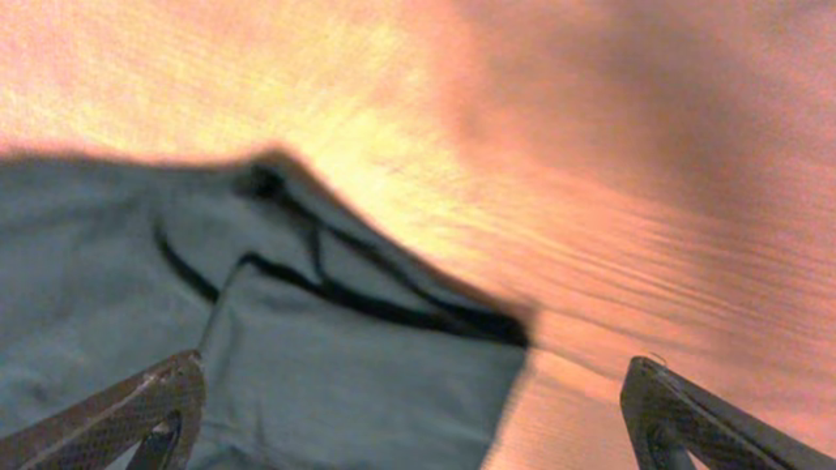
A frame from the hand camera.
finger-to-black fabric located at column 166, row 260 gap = 9.0 in
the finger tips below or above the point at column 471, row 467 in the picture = above
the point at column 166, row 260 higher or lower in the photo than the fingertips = higher
